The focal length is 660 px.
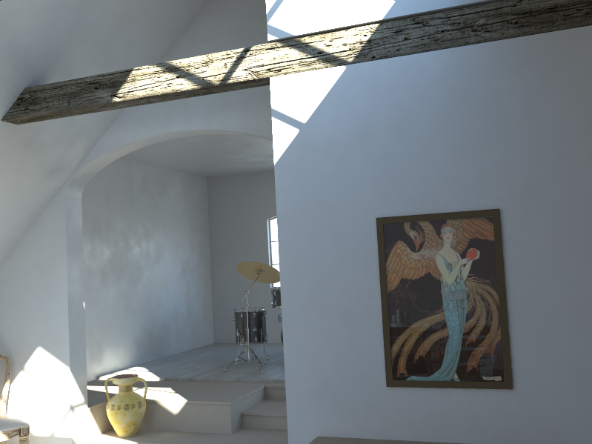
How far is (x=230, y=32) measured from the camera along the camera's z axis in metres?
5.98

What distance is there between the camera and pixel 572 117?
380 centimetres

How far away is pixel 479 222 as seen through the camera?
3946 millimetres

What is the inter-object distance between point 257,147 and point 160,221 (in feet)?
7.24

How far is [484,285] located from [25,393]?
16.0ft

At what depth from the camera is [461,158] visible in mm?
3997

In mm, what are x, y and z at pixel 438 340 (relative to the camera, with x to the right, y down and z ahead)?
(860, 714, 3992)

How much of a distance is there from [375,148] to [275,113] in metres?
0.73

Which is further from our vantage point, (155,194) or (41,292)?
(155,194)

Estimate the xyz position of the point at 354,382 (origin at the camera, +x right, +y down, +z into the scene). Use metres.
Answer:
(0.37, 1.01, 4.16)

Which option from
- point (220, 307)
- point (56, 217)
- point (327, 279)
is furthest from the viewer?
point (220, 307)

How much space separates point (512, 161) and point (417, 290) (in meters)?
0.95

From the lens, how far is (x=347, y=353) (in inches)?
165

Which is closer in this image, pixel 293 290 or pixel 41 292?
pixel 293 290

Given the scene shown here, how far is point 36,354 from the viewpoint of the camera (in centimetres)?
654

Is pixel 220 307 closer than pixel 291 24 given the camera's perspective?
No

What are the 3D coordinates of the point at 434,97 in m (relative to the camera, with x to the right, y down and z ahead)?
(0.85, -0.77, 4.07)

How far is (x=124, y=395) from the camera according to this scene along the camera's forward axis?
663 cm

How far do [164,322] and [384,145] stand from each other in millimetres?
6736

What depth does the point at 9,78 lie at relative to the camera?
497cm

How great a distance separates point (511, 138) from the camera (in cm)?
391

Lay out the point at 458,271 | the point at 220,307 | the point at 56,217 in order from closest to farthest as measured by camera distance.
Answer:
the point at 458,271 → the point at 56,217 → the point at 220,307

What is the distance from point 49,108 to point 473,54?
318 cm
